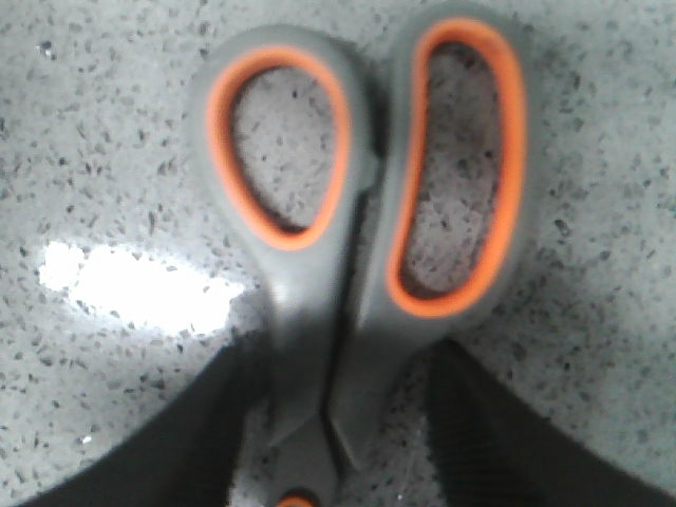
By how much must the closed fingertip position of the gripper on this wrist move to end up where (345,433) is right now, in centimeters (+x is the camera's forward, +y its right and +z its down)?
(0.2, 0.0, 1.2)

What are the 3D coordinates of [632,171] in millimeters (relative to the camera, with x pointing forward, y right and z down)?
(125, 70, -17)

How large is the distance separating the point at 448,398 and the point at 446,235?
0.04 meters

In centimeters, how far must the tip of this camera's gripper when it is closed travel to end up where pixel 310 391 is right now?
0.8

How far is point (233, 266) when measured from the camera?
0.12 m

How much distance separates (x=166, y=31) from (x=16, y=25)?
0.04 m

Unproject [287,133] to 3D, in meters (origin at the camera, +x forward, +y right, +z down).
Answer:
(0.121, -0.013, -0.025)

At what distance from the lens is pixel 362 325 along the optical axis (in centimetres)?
11.5

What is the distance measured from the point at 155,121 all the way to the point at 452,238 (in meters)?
0.07

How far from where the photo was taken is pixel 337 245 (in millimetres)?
114

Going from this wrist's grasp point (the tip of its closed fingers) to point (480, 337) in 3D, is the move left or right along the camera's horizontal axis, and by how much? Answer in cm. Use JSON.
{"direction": "right", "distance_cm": 3.3}

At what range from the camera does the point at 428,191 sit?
0.12 metres

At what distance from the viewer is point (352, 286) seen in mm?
117

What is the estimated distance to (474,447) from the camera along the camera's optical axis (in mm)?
84

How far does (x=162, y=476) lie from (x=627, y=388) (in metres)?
0.11

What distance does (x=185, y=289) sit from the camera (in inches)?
4.93

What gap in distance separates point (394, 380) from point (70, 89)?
0.10 meters

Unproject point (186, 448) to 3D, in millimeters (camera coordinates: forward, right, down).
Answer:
(75, -22, 30)

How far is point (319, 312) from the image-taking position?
4.52 inches

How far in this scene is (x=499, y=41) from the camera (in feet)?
0.37

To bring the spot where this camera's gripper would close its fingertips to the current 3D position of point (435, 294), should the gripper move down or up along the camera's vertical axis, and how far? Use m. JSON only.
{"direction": "up", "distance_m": 0.019}

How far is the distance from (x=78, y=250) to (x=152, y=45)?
51 mm
